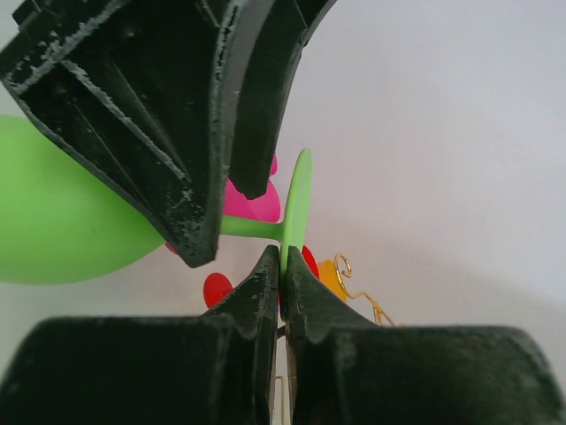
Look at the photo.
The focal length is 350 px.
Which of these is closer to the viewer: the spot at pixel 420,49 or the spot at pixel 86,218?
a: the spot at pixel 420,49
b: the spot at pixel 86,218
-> b
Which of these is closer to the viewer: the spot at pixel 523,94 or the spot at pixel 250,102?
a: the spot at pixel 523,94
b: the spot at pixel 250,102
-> b
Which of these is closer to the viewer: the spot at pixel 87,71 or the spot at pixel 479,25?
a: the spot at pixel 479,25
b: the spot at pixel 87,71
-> b
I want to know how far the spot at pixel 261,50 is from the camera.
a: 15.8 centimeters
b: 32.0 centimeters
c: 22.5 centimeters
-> a
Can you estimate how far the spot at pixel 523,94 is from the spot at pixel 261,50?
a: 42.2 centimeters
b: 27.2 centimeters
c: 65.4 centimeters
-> c
